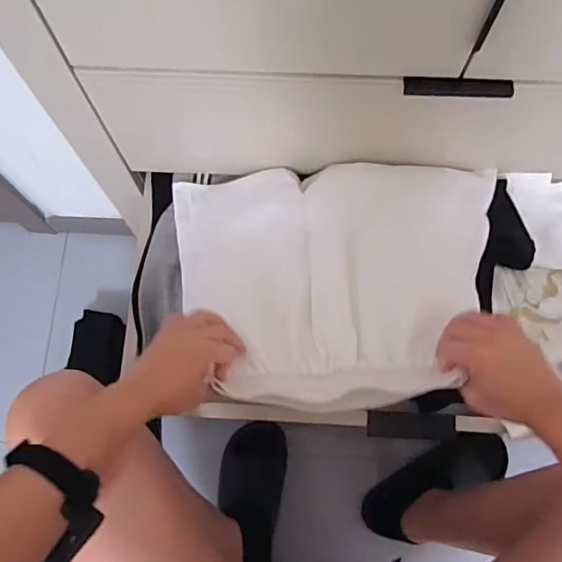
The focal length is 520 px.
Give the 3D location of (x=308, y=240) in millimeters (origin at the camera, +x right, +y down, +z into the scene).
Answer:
(32, -47, 610)

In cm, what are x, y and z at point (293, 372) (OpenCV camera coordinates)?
(1.3, 9.9, 55.5)

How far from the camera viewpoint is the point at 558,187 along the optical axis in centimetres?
68.6

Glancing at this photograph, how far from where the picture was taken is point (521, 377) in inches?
17.78

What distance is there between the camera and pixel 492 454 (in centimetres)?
81.2

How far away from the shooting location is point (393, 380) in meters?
0.55

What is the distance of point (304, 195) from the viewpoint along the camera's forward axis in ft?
2.12

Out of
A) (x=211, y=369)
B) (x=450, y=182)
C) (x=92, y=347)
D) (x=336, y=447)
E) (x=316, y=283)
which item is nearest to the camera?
(x=211, y=369)

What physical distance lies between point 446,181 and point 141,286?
0.42 metres

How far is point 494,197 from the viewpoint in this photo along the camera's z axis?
2.160 feet

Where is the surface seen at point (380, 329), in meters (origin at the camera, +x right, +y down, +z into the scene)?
(0.109, 0.053, 0.563)

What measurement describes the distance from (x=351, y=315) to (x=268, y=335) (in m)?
0.10

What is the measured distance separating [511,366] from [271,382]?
0.23m

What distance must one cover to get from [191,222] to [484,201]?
379mm

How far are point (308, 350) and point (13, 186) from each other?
0.57 m

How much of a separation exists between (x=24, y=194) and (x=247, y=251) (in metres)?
0.45

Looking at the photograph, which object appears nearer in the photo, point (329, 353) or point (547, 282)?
point (329, 353)

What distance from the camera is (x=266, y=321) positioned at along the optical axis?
58.9 centimetres

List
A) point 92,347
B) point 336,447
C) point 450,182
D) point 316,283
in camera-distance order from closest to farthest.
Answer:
point 316,283 < point 450,182 < point 92,347 < point 336,447

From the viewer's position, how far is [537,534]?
524 mm

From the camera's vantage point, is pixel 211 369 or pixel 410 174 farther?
pixel 410 174

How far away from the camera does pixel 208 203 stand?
2.260 ft

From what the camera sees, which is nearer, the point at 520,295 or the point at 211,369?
the point at 211,369
